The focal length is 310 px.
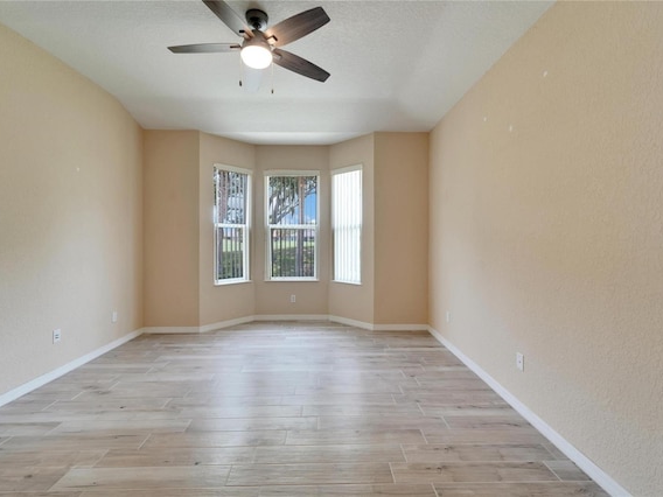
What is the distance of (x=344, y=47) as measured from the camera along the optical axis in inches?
102

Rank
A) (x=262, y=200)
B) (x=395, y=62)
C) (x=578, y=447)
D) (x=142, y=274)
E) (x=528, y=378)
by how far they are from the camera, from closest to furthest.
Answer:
(x=578, y=447) → (x=528, y=378) → (x=395, y=62) → (x=142, y=274) → (x=262, y=200)

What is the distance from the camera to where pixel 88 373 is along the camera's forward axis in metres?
2.87

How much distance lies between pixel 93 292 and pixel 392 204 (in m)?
3.63

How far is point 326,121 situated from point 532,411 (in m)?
3.56

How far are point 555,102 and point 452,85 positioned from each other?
1.35 m

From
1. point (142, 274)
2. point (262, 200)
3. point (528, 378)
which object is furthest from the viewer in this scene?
point (262, 200)

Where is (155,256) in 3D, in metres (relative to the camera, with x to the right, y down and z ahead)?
(-2.35, 0.10, 4.18)

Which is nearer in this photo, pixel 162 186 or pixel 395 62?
pixel 395 62

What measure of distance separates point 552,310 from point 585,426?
62cm

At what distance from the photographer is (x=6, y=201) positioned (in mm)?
2335

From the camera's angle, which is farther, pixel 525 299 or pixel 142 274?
pixel 142 274

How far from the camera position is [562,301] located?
1838 mm

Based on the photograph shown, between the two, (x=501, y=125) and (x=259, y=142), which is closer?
(x=501, y=125)

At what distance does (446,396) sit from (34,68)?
425 cm

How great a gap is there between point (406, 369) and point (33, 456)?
2.68 m

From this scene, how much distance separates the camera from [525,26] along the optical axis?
214 centimetres

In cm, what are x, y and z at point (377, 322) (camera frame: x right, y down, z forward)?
(63, 102, 427)

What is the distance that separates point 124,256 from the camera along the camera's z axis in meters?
3.78

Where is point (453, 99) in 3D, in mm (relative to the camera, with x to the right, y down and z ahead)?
(1292, -1576, 3299)

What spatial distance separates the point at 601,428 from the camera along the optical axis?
1.57 m

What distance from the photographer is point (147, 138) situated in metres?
4.17

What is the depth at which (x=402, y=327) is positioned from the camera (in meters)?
4.29
